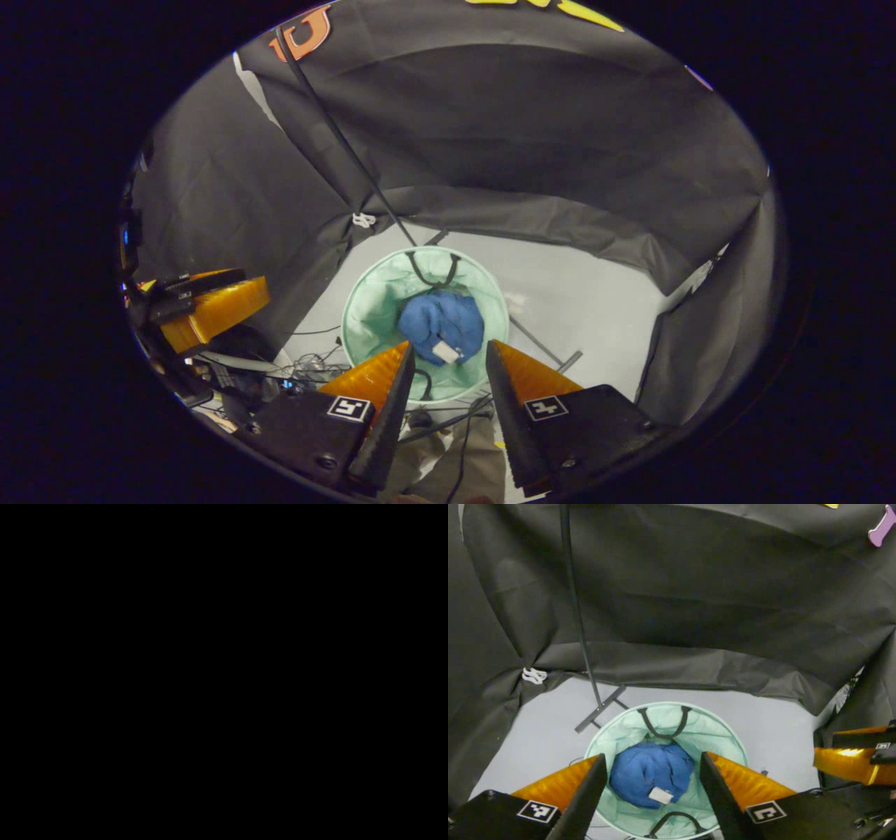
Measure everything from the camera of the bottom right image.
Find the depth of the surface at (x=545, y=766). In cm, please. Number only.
74.1
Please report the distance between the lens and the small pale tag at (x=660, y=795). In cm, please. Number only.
54.9
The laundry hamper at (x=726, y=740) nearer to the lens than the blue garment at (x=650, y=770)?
Yes.
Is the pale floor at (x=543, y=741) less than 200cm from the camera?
Yes.
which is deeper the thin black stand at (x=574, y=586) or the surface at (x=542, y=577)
surface at (x=542, y=577)
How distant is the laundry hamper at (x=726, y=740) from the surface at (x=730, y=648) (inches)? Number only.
18.3
